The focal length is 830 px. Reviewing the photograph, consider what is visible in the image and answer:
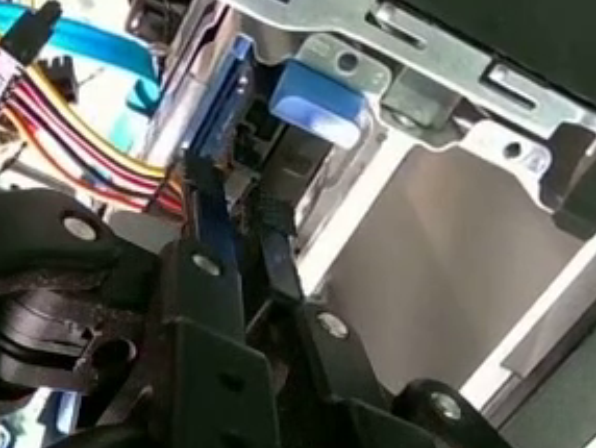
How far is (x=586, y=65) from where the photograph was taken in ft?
0.465

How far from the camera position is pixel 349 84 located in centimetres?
15.5

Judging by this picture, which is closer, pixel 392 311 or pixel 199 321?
pixel 199 321

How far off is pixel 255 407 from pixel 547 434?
0.107 m

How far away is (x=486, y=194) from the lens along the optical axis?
24.9 cm

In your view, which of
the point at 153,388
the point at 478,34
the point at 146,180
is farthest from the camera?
the point at 146,180

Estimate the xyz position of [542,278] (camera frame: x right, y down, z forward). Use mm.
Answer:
(51, 12, 184)

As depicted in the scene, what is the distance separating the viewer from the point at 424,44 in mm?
142

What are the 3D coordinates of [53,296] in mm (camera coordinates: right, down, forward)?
(-31, 9, 103)

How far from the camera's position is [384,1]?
0.453 ft

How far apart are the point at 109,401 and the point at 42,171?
0.724 feet

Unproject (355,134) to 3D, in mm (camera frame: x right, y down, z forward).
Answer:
(10, -16, 155)

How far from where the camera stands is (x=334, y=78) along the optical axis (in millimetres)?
155

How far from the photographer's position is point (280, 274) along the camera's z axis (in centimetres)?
13.5

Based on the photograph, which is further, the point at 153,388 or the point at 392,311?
the point at 392,311

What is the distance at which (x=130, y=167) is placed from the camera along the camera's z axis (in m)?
0.162

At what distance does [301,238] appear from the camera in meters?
0.178

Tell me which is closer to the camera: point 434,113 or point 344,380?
point 344,380

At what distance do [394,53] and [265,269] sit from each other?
4.2 centimetres

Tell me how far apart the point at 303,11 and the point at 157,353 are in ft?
0.221

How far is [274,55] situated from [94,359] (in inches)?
2.76

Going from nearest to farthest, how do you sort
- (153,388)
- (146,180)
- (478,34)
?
(153,388)
(478,34)
(146,180)
